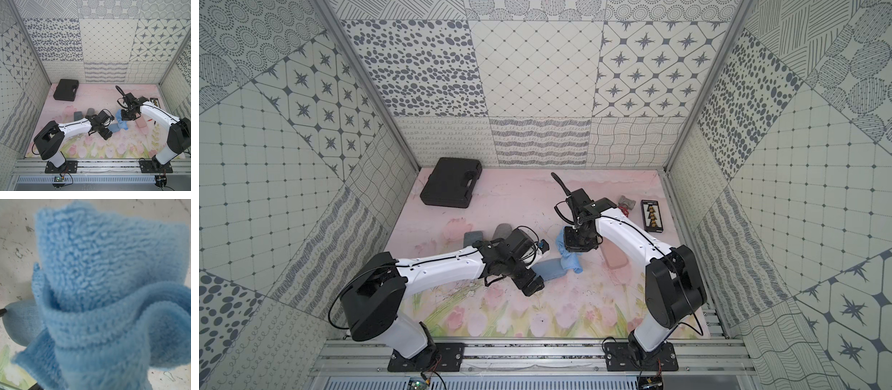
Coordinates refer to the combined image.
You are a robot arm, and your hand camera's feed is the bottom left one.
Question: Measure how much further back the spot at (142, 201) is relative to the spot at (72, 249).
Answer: Just about 3.5 in.

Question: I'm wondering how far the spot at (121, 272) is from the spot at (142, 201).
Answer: Approximately 4.7 in.

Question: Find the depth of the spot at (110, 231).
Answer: It's roughly 2.1 in from the lens.

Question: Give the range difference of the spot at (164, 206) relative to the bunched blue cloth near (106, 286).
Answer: The spot at (164, 206) is farther by 3.1 in.

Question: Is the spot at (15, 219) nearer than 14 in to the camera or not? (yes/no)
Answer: Yes.

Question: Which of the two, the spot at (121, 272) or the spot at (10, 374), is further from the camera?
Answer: The spot at (10, 374) is farther.

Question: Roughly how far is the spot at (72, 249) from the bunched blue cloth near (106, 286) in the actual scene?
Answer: Roughly 0.7 in.

